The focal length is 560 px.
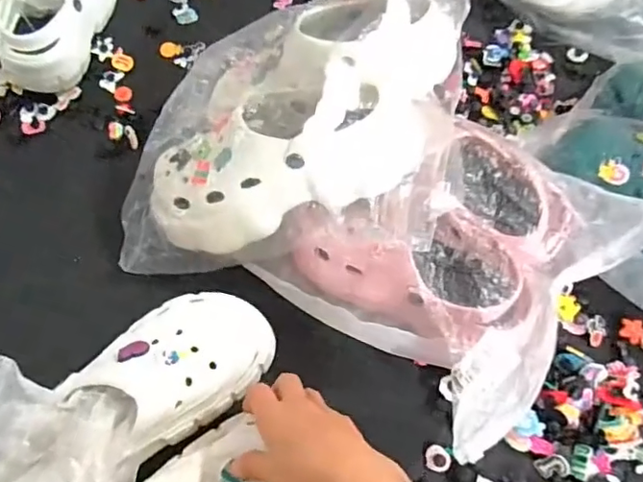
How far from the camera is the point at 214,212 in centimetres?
52.9

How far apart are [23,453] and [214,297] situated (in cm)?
20.3

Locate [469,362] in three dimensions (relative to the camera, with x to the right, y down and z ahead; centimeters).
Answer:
(11.4, 9.5, 45.8)

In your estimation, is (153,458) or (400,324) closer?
(153,458)

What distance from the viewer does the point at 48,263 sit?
638mm

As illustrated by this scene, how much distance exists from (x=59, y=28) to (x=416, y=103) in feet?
1.362

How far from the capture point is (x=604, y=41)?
71.6cm

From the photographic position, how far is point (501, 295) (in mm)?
481

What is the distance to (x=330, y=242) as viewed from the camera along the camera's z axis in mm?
531

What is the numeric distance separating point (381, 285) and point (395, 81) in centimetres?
19.7

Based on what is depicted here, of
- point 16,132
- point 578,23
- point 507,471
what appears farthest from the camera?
point 578,23

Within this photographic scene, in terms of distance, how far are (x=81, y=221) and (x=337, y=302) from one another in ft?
1.064

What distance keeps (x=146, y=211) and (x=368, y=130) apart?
0.809 ft

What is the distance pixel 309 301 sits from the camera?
0.550 meters

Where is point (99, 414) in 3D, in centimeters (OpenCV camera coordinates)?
(-17.5, 13.6, 43.2)

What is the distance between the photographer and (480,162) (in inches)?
20.85

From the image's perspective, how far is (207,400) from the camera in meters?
0.480

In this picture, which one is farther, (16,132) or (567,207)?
(16,132)

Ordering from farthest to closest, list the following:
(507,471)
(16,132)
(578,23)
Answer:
(578,23)
(16,132)
(507,471)

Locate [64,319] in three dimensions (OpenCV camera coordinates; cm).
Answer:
(-30.5, 9.3, 64.7)

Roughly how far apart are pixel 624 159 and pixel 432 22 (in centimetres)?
23.3

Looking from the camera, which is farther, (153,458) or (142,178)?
(142,178)

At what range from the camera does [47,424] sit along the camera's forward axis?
1.417ft
